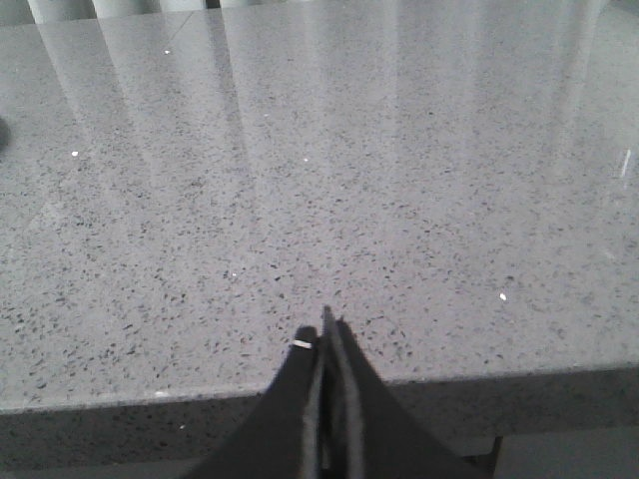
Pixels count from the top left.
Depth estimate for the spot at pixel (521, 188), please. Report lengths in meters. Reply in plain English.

The spot at pixel (521, 188) has a depth from the camera of 0.257 meters.

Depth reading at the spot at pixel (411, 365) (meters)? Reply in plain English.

Looking through the camera, the spot at pixel (411, 365) is about 0.172 meters away.

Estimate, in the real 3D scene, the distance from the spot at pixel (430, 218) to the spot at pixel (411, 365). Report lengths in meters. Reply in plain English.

The segment joining the spot at pixel (430, 218) and the spot at pixel (411, 365) has a length of 0.090 meters.

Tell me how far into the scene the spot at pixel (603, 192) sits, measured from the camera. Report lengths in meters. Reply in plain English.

The camera's distance to the spot at pixel (603, 192) comes out to 0.250 meters.

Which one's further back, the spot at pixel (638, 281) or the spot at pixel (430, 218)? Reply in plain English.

Ranking the spot at pixel (638, 281) and the spot at pixel (430, 218) by depth, the farther comes out as the spot at pixel (430, 218).

